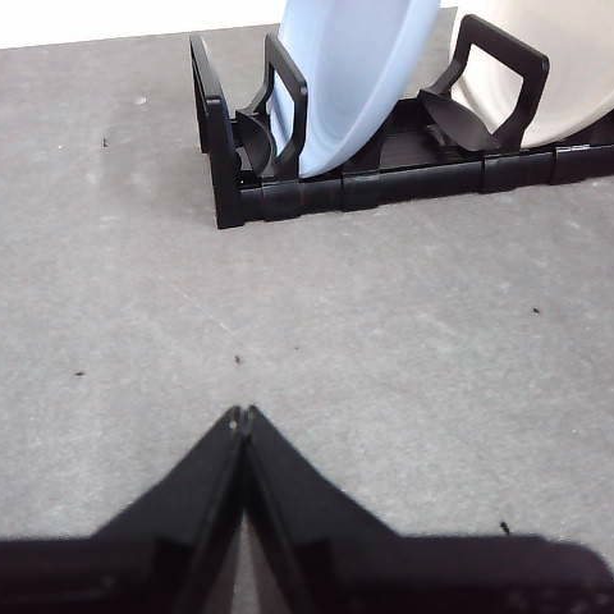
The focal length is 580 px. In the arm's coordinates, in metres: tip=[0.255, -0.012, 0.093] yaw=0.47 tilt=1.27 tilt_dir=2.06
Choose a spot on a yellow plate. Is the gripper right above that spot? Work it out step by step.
Yellow plate: at (578, 65)
Where the gripper would land: (255, 605)
Error right in the picture ~ 0.205 m
Error up in the picture ~ 0.284 m
Picture right, in the arm's axes = (cos(yaw), sin(yaw)) = (cos(0.47), sin(0.47)) = (0.892, 0.453)
Picture up, in the arm's axes = (-sin(yaw), cos(yaw)) = (-0.453, 0.892)
Move = error right * picture right + error up * picture up = 0.205 * (0.892, 0.453) + 0.284 * (-0.453, 0.892) = (0.054, 0.346) m
Target = tip + move = (0.255, -0.012) + (0.054, 0.346) = (0.309, 0.334) m
Distance to move = sqrt(0.054**2 + 0.346**2) = 0.350 m
Lined up (within 0.02 m)? 0.350 >= 0.02, so no
